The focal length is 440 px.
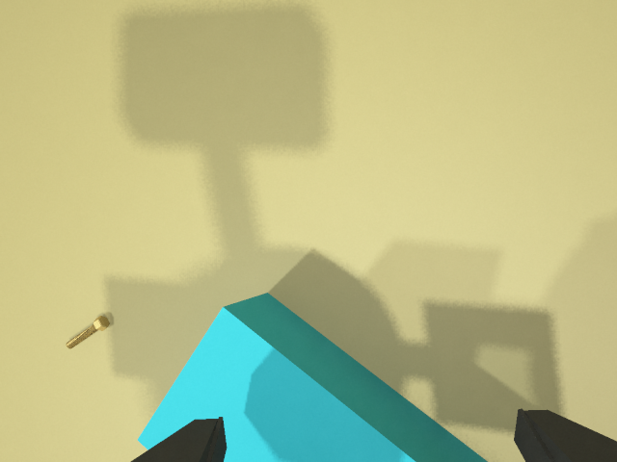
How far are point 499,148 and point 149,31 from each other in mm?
129

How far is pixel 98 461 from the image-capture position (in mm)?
165

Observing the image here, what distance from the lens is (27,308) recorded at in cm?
17.5

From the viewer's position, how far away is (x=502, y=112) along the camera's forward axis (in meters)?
0.13

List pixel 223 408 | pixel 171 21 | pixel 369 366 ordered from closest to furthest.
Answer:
pixel 223 408, pixel 369 366, pixel 171 21

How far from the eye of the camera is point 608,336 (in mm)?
120

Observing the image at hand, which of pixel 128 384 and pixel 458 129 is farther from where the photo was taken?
pixel 128 384

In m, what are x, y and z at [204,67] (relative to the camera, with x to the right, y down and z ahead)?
(-0.037, -0.058, 0.156)

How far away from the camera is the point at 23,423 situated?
17.5cm

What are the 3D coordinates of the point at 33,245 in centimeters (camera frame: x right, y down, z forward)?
(-10.9, 0.6, 17.5)

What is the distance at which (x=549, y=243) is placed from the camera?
125 mm

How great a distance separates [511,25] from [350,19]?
4.8 centimetres

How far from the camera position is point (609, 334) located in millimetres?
120

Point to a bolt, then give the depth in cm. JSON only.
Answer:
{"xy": [96, 326], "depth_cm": 16.1}

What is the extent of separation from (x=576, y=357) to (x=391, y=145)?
0.08 m

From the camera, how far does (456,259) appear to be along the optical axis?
0.13 metres

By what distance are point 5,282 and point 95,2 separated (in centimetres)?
11.7

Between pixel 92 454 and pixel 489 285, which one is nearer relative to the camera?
pixel 489 285
